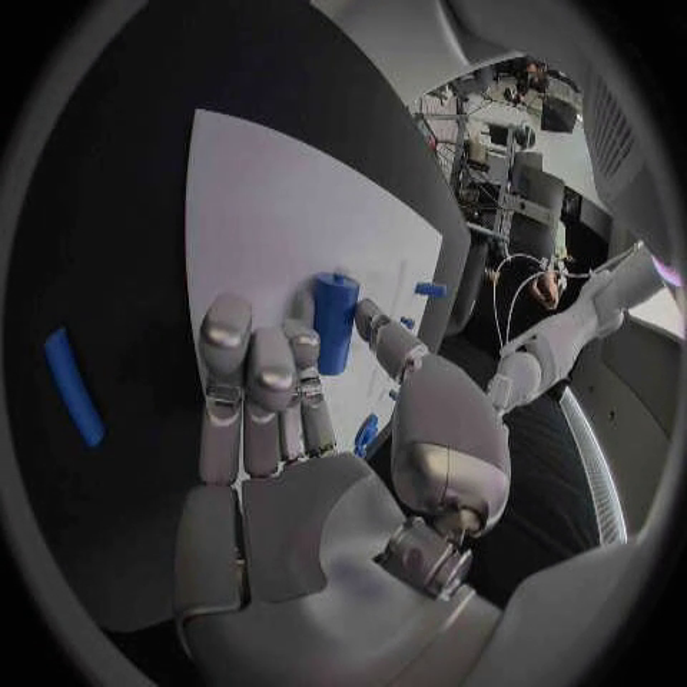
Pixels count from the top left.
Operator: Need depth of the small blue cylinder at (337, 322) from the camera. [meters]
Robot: 0.143 meters
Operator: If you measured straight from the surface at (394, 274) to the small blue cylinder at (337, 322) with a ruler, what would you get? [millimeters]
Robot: 118 millimeters
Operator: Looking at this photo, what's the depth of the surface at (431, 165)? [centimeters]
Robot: 20.7 centimeters
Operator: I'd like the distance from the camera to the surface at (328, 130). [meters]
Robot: 0.101 meters
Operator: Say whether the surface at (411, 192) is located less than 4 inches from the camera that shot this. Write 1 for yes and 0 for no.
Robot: 0
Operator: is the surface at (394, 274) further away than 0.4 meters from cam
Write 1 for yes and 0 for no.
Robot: 0
